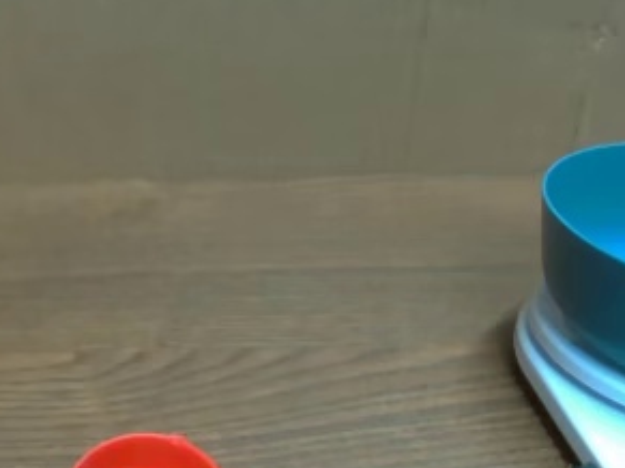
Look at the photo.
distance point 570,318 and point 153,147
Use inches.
A straight line from point 570,318 to point 153,147 would be 14.9 inches long.

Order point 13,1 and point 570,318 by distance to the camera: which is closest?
Measured from the camera, the closer of point 13,1 and point 570,318 is point 570,318.

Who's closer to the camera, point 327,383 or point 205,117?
Measured from the camera, the closer of point 327,383 and point 205,117 is point 327,383.

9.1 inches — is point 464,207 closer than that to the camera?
Nope.

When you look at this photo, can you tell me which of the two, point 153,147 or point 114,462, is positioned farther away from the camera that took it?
Between point 153,147 and point 114,462, the one lying at greater depth is point 153,147.

